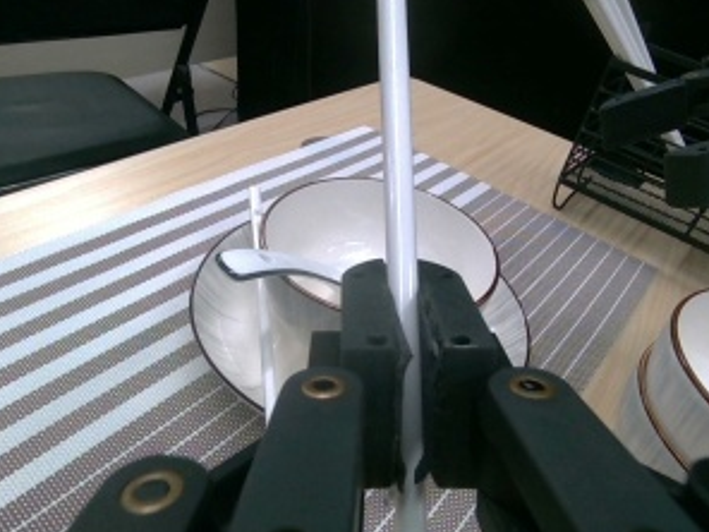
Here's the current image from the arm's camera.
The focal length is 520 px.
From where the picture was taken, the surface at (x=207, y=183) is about 0.404m away.
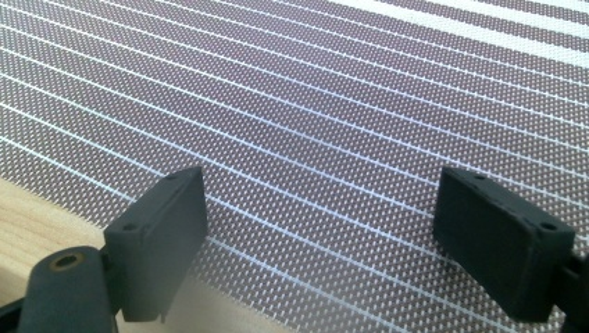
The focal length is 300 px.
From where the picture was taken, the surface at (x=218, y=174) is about 0.113m away.
